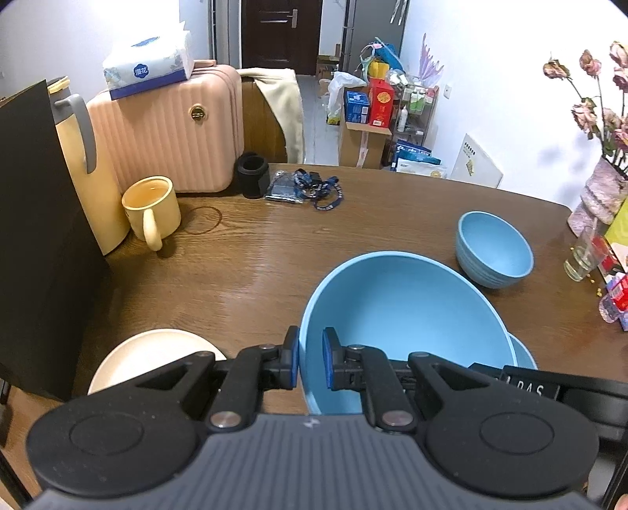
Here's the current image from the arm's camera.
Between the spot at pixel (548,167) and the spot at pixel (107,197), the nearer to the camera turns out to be the spot at pixel (107,197).
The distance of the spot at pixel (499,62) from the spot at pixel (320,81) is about 2788 millimeters.
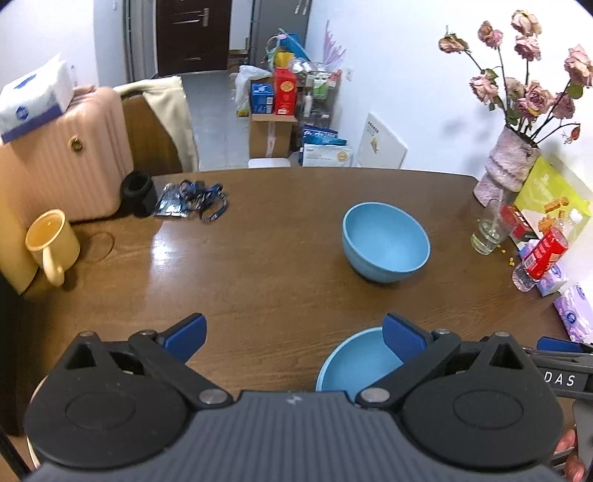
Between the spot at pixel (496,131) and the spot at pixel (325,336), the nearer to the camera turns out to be the spot at pixel (325,336).
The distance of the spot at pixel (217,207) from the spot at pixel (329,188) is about 245 millimeters.
